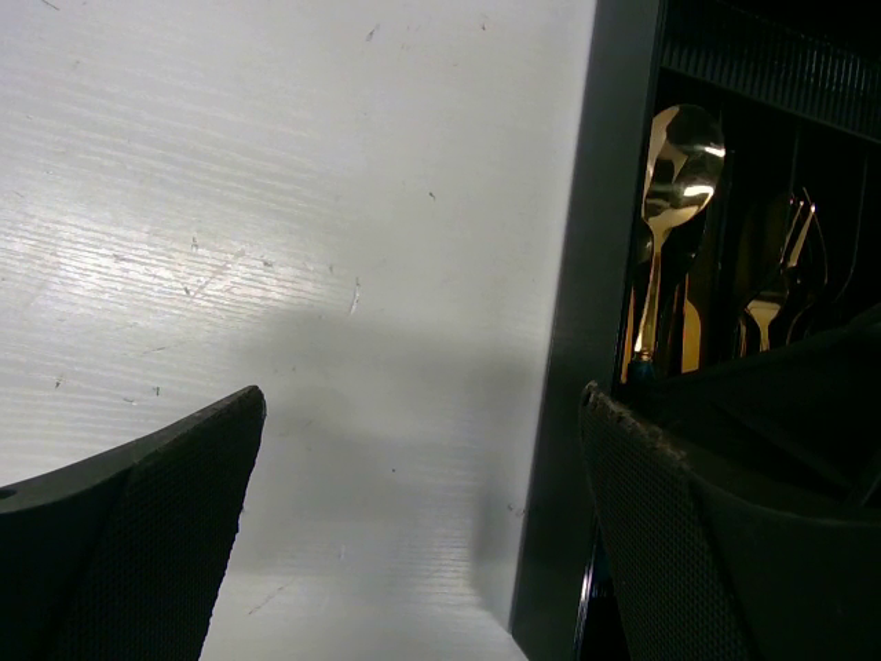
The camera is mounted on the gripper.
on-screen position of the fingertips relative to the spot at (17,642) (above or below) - Above.
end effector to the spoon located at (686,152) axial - 110 mm.
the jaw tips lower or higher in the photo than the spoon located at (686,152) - Lower.
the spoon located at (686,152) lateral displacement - 102 mm right.
